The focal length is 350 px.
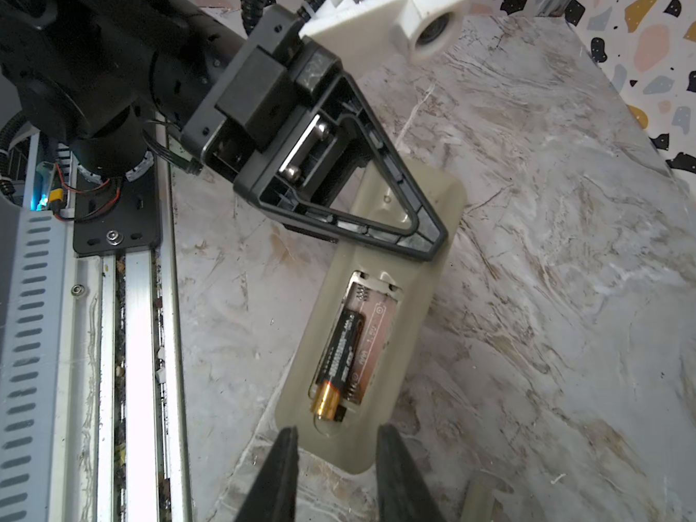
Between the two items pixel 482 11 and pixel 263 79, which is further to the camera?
pixel 482 11

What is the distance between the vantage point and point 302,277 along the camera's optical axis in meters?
0.351

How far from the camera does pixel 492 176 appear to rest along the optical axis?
461mm

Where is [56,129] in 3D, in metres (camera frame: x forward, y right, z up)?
(0.243, -0.212, 0.090)

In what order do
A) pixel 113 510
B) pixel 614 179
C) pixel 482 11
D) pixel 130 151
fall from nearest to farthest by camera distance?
pixel 113 510
pixel 130 151
pixel 614 179
pixel 482 11

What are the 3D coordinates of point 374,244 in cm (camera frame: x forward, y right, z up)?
(15.0, 1.1, 0.7)

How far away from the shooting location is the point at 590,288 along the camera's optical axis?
425mm

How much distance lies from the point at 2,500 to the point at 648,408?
56.9 cm

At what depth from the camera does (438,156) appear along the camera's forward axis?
45.5 centimetres

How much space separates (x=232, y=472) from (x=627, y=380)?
1.332 ft

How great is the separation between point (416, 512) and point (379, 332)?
0.089 meters

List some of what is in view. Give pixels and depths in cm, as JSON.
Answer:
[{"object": "seated battery", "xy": [339, 358], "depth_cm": 15.1}, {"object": "remote control", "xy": [441, 196], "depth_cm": 15.7}]

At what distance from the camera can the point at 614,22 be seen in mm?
613

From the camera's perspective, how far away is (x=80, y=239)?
1.020 feet

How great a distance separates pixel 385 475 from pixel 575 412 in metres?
0.365

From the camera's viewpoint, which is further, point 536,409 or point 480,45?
point 480,45

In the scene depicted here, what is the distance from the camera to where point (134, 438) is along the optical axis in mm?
273

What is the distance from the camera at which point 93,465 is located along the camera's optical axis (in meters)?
0.259
